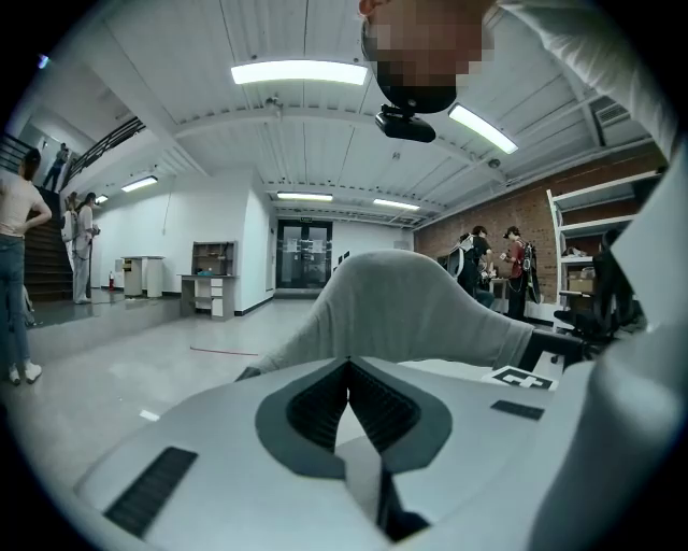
In this picture, how far from the camera is the backrest at pixel 397,313 in cm? Just the number.
35

Tell me the distance between point 261,293 and the backrest at pixel 397,313. Answer in cm. Just the number.
398

In this picture, how far from the camera is point 248,295 in cm? Just the number.
293

Is it point 390,164 or point 364,278 that's closer to the camera?
point 364,278

what is distance between point 440,227 and point 424,234
Answer in cm. Just the number.
77

